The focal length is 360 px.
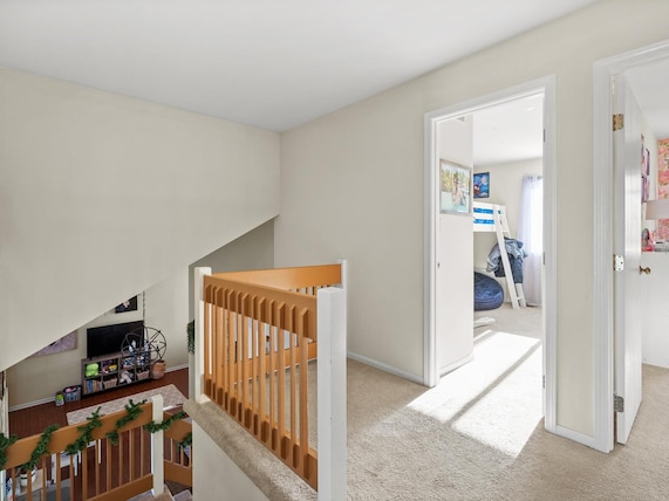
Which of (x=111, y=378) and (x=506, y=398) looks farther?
(x=111, y=378)

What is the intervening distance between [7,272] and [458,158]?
3501mm

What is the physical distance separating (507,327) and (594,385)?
266 centimetres

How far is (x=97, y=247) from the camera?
2.93 m

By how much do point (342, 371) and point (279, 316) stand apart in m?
0.38

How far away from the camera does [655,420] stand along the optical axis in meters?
2.08

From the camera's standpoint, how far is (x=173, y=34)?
2155mm

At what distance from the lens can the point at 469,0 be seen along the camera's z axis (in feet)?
5.99

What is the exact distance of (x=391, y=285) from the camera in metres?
2.87

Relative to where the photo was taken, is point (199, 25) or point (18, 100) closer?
point (199, 25)

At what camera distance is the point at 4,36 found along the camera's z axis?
216 cm

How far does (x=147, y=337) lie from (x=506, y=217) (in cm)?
667

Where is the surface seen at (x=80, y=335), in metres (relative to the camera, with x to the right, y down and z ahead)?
(-4.24, 1.42, 6.00)

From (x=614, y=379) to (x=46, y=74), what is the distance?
4101mm

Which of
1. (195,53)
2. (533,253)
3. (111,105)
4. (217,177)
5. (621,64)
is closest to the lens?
(621,64)

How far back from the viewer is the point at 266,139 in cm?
401

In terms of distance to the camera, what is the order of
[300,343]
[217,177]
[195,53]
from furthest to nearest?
1. [217,177]
2. [195,53]
3. [300,343]

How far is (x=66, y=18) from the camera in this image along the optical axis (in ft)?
6.57

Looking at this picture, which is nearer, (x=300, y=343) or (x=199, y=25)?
(x=300, y=343)

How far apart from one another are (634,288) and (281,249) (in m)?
3.07

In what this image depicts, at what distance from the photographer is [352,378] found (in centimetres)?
274

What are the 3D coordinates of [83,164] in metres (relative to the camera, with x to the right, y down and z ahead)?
(-2.00, -0.69, 2.86)

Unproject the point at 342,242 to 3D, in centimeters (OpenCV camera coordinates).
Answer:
(7, -7, 332)
